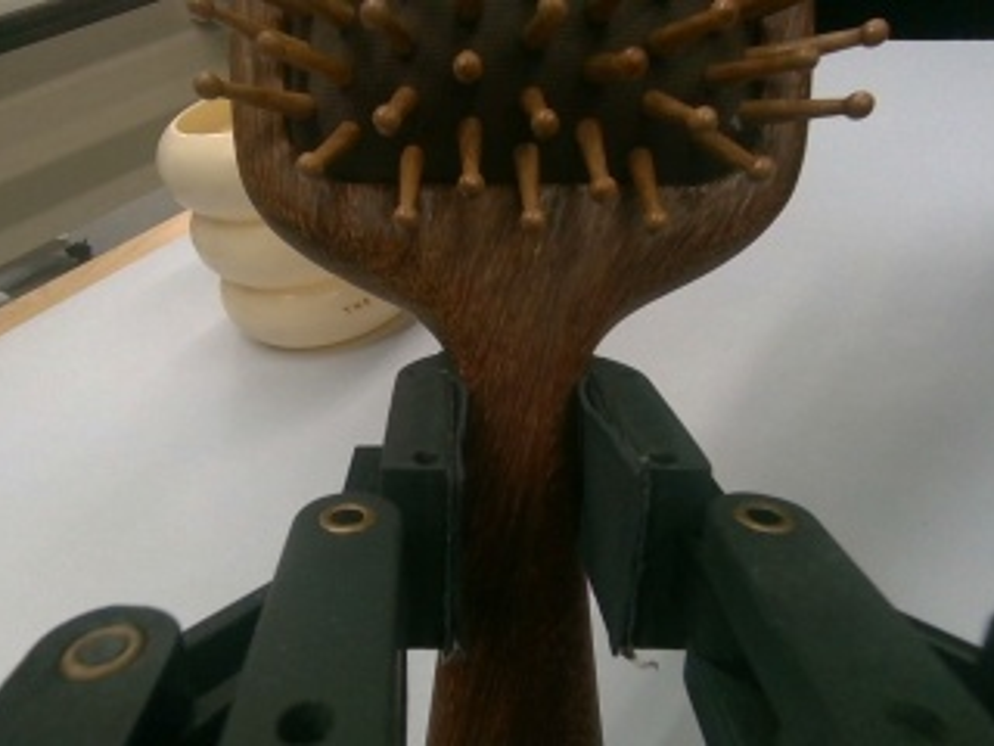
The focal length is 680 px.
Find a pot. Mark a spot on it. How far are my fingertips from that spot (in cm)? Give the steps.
Where the fingertips would meet: at (510, 412), depth ≈ 11.2 cm
Pot: at (256, 247), depth ≈ 26.9 cm
Forward = object depth - fingertip depth = 26.9 - 11.2 = 15.7 cm
Right of the fingertips ≈ -8.7 cm
Down from the fingertips ≈ -5.7 cm
Total distance = sqrt(forward^2 + right^2 + down^2) = sqrt(15.7^2 + (-8.7)^2 + (-5.7)^2) = 18.8 cm
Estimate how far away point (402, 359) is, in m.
0.288
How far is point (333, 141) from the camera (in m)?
0.084
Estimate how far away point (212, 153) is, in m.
0.251
